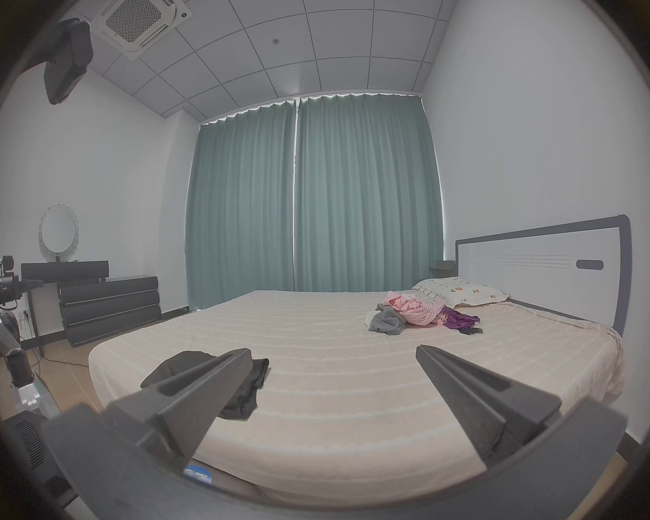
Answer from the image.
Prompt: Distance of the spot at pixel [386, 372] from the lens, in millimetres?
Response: Around 437 millimetres.

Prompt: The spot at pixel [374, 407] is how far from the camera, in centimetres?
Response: Around 31.2 centimetres.

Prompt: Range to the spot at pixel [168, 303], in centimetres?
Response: Around 189.8 centimetres.

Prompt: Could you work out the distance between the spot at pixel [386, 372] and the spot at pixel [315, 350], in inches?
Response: Around 9.9 inches.

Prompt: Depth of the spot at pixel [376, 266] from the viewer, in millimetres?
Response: Around 1933 millimetres.

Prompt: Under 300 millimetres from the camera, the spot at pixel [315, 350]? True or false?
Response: False.

